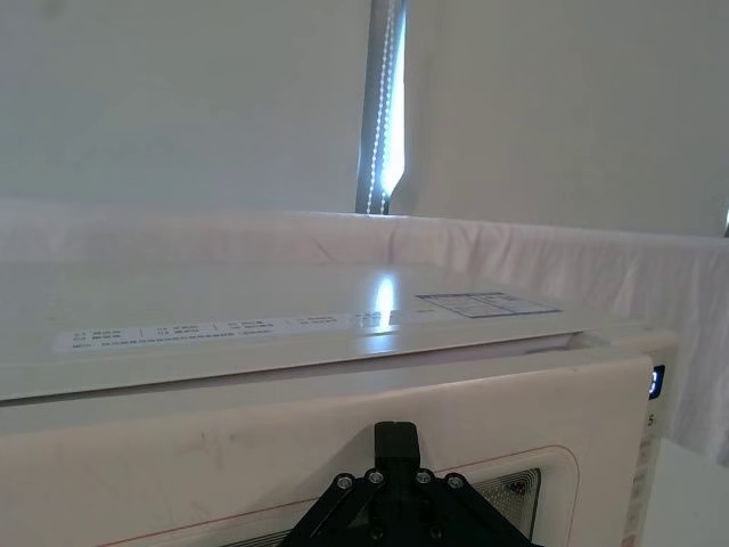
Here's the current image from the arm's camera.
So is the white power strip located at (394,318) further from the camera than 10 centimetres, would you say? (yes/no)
not found

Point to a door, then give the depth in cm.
(172,456), 15.0 centimetres

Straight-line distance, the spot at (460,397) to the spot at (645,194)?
about 107.1 centimetres

